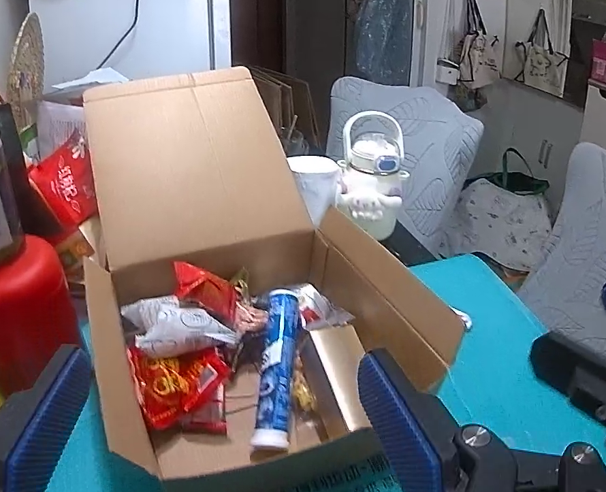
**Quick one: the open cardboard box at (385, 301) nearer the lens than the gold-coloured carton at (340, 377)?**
no

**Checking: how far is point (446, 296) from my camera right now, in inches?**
20.5 in

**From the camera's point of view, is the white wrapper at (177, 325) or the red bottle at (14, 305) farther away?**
the white wrapper

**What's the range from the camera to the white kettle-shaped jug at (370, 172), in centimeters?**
59.1 cm

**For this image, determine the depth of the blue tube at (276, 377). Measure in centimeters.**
33.8 cm

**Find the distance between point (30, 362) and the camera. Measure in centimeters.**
29.0 cm

